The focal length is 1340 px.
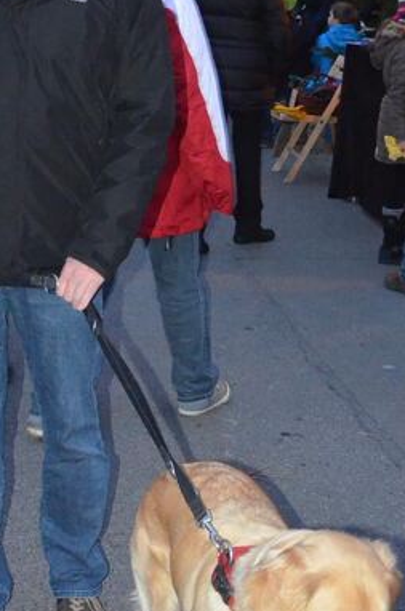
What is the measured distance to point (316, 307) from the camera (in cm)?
749

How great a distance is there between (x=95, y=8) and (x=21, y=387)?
3116 millimetres

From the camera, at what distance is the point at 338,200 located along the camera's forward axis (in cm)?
1054

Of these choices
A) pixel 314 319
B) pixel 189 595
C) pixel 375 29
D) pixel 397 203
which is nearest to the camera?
pixel 189 595

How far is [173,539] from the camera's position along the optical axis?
316cm

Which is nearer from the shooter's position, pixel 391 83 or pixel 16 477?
pixel 16 477

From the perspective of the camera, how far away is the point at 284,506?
477 centimetres

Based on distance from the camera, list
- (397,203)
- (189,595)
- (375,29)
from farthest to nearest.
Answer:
(375,29)
(397,203)
(189,595)

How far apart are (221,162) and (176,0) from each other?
2.06 ft

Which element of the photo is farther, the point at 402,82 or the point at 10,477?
the point at 402,82

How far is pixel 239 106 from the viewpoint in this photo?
845 cm

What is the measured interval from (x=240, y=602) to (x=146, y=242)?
3.05m

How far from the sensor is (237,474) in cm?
336

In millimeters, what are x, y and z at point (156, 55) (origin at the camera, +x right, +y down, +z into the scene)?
(-113, -609, 3265)

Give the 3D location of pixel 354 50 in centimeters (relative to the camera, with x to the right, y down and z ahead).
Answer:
(111, -187, 985)

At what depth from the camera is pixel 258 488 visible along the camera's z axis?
333 cm

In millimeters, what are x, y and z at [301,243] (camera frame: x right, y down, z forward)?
(671, -417, 9079)

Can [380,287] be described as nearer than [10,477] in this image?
No

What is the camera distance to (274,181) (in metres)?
11.5

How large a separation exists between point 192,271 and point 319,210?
15.7 ft

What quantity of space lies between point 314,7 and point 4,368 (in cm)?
1093

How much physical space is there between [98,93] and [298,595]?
1376mm

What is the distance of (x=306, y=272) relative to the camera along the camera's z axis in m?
8.30
